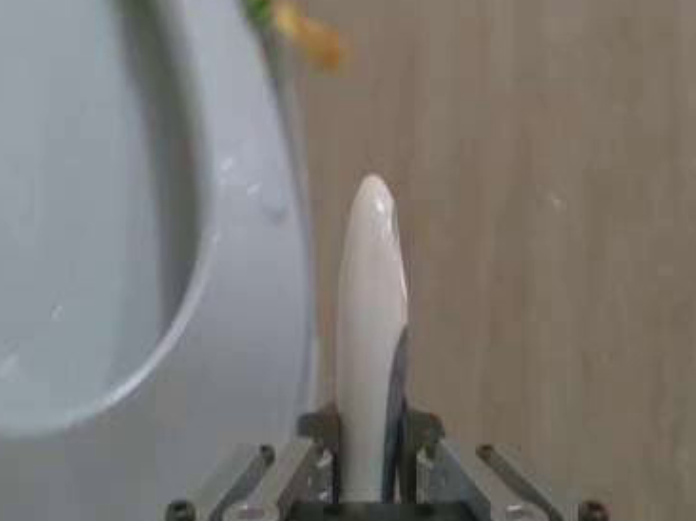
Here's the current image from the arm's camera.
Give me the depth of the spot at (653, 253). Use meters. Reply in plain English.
From the viewpoint of this photo, the spot at (653, 253) is 0.603 meters away.

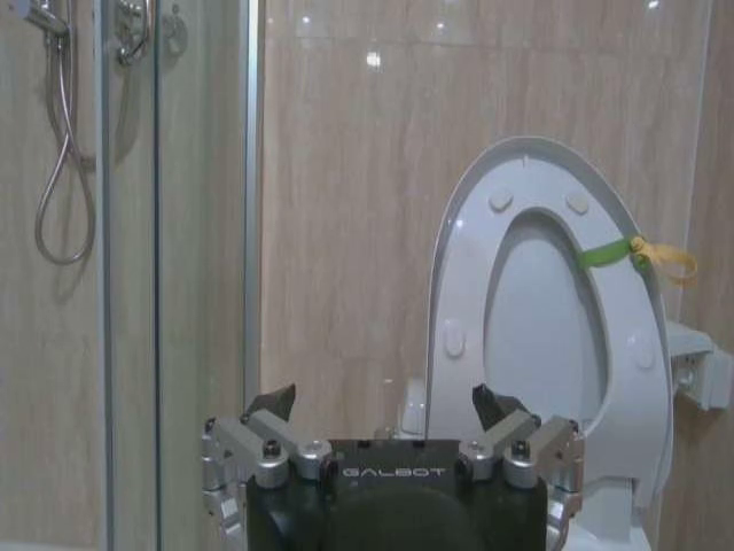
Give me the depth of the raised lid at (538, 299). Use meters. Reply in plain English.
From the viewpoint of this photo, the raised lid at (538, 299) is 0.681 meters away.

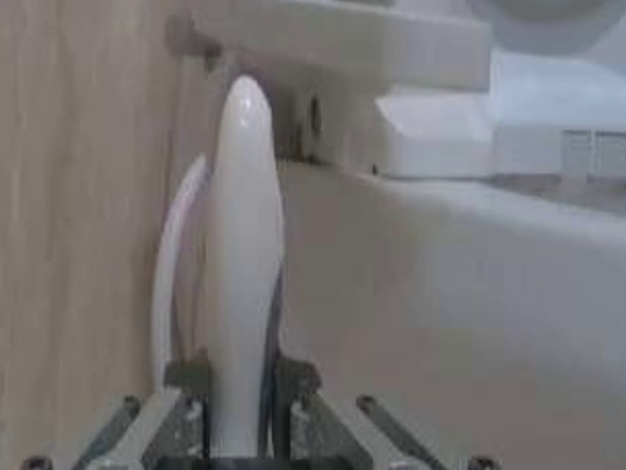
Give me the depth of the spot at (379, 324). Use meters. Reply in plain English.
From the viewpoint of this photo, the spot at (379, 324) is 0.442 meters away.

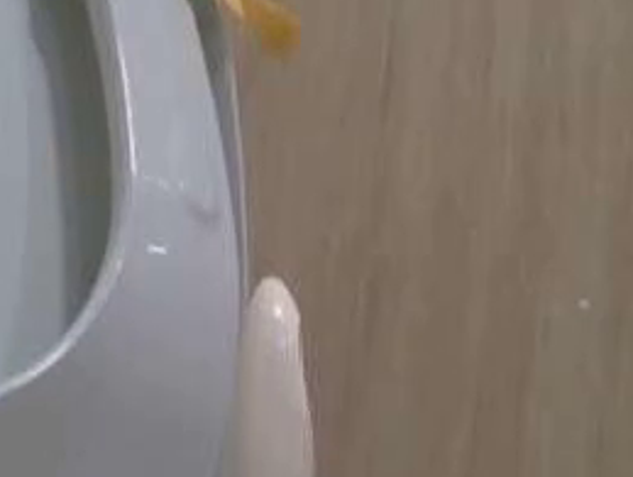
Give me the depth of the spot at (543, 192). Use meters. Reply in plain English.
From the viewpoint of this photo, the spot at (543, 192) is 0.721 meters away.

